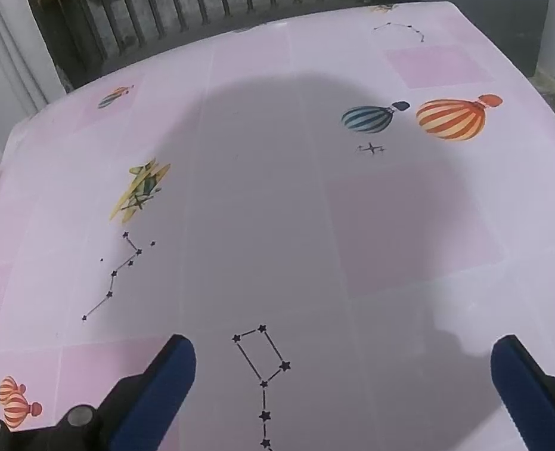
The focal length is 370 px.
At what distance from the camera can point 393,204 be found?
22.8 cm

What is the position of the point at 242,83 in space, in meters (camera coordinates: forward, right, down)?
(0.373, -0.041, -0.151)

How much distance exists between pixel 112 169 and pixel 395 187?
0.854 feet

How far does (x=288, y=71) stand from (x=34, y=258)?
31.2 centimetres

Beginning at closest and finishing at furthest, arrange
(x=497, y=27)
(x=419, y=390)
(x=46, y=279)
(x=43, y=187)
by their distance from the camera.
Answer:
1. (x=419, y=390)
2. (x=46, y=279)
3. (x=43, y=187)
4. (x=497, y=27)

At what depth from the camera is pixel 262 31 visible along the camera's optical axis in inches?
18.19

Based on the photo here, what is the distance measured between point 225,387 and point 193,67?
39.2 centimetres

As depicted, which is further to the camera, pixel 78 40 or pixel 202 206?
pixel 78 40

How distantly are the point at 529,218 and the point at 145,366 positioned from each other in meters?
0.258

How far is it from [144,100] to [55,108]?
0.229 meters

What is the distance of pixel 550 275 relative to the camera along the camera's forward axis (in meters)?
0.171

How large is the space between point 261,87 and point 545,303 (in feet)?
1.041

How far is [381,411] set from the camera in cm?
15.1

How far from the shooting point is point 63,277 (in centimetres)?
25.7

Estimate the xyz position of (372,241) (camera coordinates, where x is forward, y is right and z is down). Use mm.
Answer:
(214, 56, 9)

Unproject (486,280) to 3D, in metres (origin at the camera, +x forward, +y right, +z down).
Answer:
(0.180, 0.116, 0.030)

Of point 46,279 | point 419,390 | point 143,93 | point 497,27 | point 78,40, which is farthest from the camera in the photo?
point 78,40

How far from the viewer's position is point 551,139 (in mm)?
243

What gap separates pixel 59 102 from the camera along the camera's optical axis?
0.515 meters

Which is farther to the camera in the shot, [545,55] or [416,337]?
[545,55]

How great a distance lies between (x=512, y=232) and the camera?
0.196 m

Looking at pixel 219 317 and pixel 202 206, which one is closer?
pixel 219 317

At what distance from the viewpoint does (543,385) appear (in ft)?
0.217
